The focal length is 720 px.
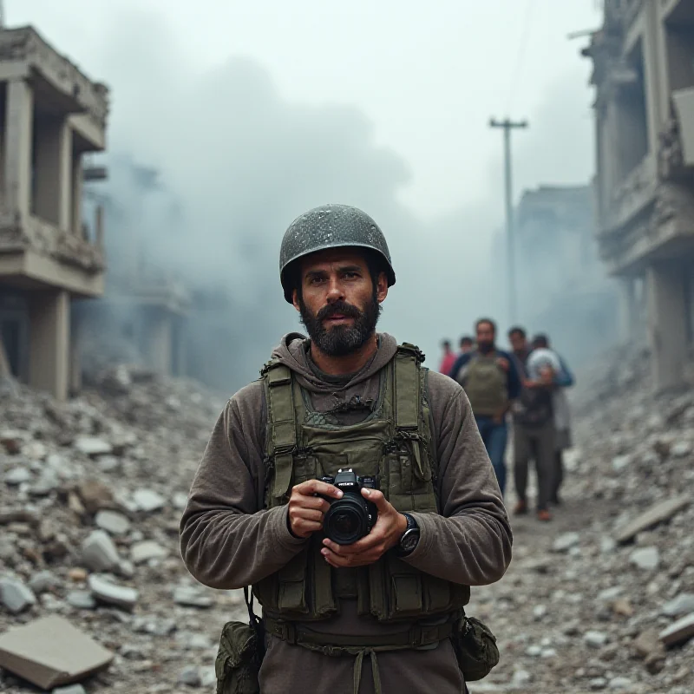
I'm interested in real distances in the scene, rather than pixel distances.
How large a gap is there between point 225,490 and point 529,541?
5492mm

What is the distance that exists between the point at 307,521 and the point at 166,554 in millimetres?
5304

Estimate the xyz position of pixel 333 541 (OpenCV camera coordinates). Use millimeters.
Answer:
(-30, 429, 1596)

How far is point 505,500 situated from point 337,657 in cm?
706

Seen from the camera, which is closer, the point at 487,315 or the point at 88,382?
the point at 88,382

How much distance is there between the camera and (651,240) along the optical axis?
39.1 ft

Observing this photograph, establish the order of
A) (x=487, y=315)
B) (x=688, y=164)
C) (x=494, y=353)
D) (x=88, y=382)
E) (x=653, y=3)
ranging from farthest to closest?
1. (x=487, y=315)
2. (x=88, y=382)
3. (x=653, y=3)
4. (x=688, y=164)
5. (x=494, y=353)

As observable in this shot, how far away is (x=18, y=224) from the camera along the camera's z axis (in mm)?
11133

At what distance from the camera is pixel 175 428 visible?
15.2 metres

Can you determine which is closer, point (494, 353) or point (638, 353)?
point (494, 353)

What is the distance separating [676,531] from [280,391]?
4927mm

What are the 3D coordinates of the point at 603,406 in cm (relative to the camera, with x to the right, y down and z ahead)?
(552, 128, 1560)

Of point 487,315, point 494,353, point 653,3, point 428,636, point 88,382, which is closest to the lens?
point 428,636

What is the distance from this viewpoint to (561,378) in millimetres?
7105

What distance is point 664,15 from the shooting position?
11.2 meters

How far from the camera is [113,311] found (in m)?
23.2

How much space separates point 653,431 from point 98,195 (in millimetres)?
18436

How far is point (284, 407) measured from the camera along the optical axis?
5.99ft

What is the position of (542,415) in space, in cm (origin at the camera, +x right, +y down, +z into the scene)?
(195, 68, 724)

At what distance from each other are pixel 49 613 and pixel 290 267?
3.82m

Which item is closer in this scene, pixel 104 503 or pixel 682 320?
pixel 104 503

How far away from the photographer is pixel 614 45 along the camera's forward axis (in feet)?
47.8

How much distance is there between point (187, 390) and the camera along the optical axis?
21.1 metres
